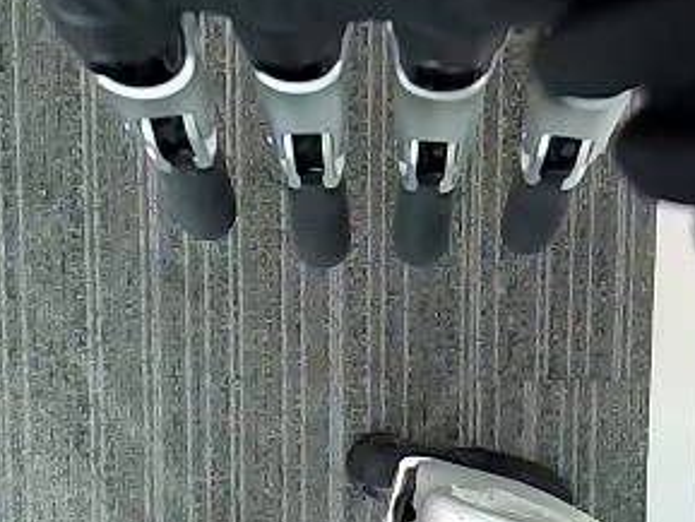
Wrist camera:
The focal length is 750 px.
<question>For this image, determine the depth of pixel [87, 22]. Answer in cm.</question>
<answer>9.4</answer>
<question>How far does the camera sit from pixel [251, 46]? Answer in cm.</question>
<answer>14.0</answer>
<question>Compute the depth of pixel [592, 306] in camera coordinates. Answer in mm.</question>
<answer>631</answer>
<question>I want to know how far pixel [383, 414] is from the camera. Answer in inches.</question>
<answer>24.9</answer>
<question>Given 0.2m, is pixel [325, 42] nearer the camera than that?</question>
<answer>Yep</answer>
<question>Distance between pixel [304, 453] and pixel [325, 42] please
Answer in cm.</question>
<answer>53.5</answer>
